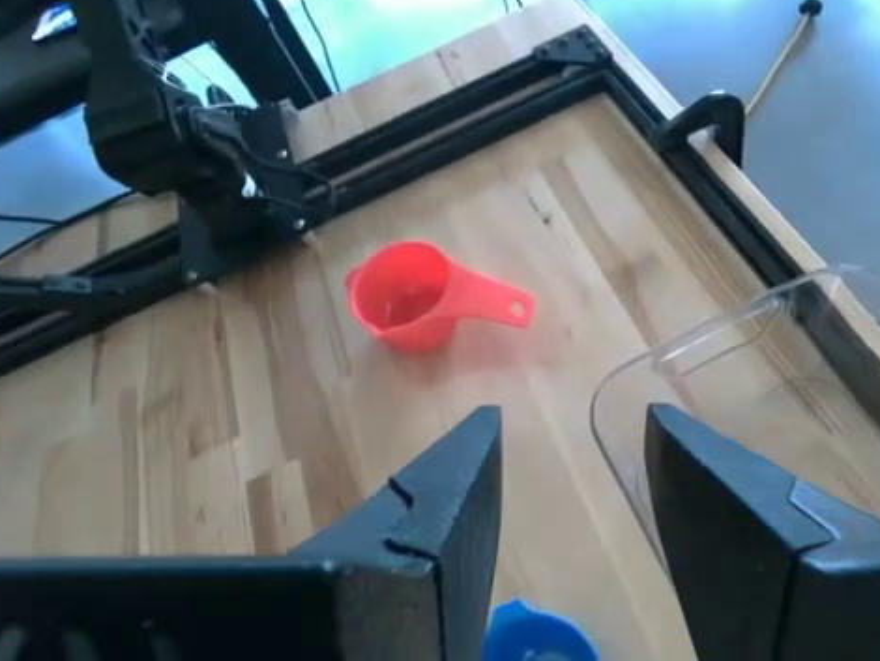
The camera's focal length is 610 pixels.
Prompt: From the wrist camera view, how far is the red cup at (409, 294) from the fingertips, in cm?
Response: approximately 38.6 cm

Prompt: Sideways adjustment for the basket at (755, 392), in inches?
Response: right 5.6 in

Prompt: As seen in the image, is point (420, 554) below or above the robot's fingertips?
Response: below

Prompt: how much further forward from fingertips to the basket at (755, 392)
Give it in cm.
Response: approximately 26.4 cm

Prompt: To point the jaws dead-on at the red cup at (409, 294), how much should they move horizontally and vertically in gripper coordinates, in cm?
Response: left 10.0 cm, then down 9.0 cm

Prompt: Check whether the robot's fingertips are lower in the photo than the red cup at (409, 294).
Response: yes

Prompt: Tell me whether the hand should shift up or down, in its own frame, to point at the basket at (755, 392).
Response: down

